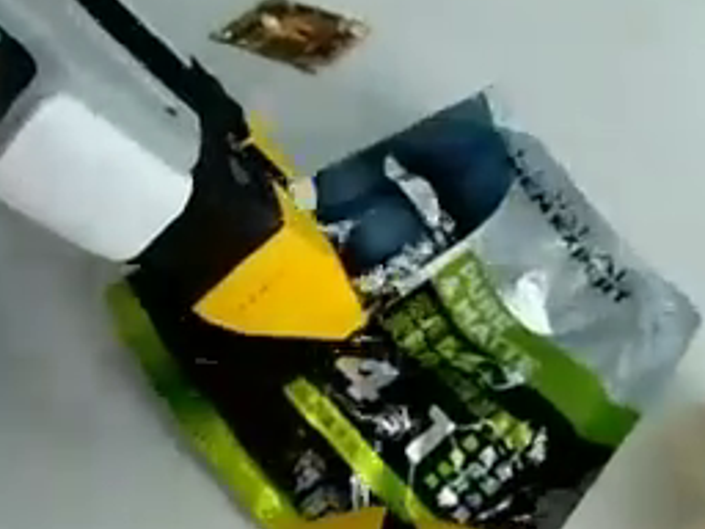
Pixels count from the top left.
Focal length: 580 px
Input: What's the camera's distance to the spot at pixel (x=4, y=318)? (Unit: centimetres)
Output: In camera coordinates, the spot at pixel (x=4, y=318) has a depth of 14.3 centimetres.
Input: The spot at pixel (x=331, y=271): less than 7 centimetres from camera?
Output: nope
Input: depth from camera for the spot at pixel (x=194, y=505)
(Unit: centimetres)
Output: The spot at pixel (x=194, y=505) appears at a camera distance of 11.9 centimetres.
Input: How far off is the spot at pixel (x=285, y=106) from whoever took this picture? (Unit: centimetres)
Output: The range from the camera to the spot at pixel (x=285, y=106) is 23.2 centimetres.
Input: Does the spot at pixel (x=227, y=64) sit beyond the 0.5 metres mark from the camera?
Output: nope
